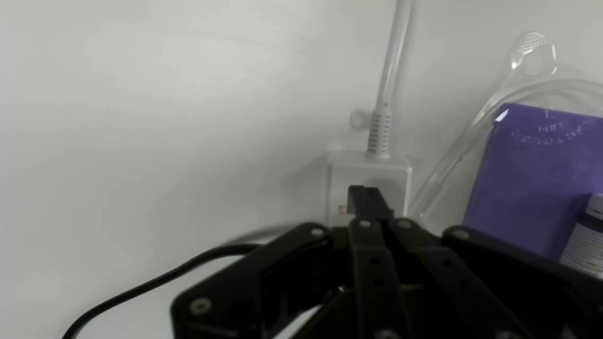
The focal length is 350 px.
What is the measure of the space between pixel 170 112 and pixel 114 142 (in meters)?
0.048

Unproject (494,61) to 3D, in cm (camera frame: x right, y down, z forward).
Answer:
(11.8, -6.8, 21.5)

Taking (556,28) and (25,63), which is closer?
(556,28)

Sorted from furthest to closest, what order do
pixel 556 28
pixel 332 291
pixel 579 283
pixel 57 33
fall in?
pixel 57 33 → pixel 556 28 → pixel 332 291 → pixel 579 283

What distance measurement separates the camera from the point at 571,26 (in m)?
0.206

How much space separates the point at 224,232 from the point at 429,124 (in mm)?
164

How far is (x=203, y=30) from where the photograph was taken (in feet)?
0.727

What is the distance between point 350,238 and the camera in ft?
0.392

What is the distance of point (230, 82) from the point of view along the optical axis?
0.750 feet

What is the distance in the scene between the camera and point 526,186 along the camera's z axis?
9.17 inches

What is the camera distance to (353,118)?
229 millimetres

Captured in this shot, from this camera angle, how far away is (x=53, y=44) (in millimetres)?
232

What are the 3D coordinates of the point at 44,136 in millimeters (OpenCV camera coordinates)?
(-187, -25, 249)

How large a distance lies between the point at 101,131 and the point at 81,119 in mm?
16

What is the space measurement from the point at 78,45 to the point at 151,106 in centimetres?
6.0

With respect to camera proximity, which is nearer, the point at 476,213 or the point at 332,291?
the point at 332,291

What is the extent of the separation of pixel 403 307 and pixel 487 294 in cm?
2.4

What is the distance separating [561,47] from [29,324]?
0.446 metres

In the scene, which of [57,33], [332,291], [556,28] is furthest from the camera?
[57,33]

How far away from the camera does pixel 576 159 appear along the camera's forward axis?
0.225 m

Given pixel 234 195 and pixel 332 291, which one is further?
pixel 234 195

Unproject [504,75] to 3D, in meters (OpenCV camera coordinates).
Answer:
(0.126, -0.060, 0.217)

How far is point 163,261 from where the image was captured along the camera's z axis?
10.52 inches
